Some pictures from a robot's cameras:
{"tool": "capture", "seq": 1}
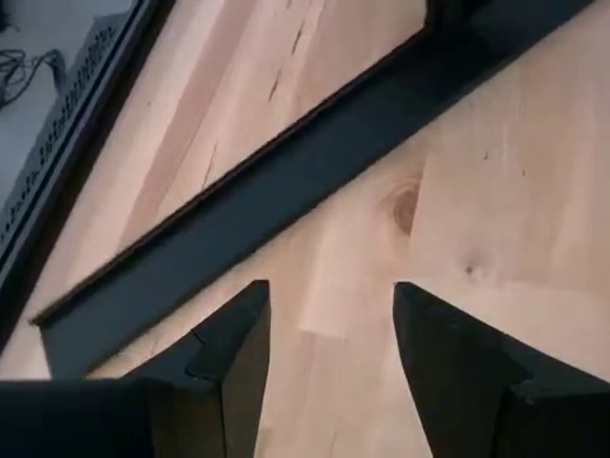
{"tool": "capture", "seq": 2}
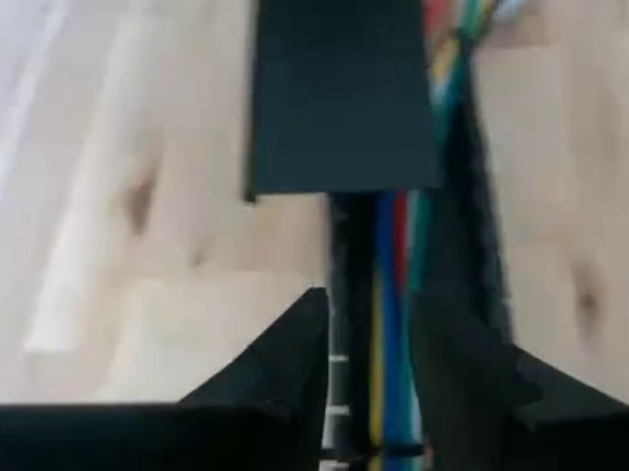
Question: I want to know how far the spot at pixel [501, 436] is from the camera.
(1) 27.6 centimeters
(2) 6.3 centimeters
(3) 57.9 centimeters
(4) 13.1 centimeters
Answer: (2)

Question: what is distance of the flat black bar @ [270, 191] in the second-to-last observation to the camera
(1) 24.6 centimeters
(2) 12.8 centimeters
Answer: (1)

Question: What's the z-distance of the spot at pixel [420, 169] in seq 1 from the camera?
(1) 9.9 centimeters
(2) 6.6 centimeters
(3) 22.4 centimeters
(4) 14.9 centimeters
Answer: (3)

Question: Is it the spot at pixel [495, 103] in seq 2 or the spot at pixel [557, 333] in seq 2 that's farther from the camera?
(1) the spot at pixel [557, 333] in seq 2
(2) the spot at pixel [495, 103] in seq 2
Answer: (2)

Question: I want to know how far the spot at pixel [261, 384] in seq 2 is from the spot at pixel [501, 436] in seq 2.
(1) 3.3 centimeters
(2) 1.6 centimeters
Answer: (1)

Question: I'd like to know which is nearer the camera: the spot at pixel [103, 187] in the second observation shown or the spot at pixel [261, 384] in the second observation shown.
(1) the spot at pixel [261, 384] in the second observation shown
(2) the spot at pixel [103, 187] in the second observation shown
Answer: (1)

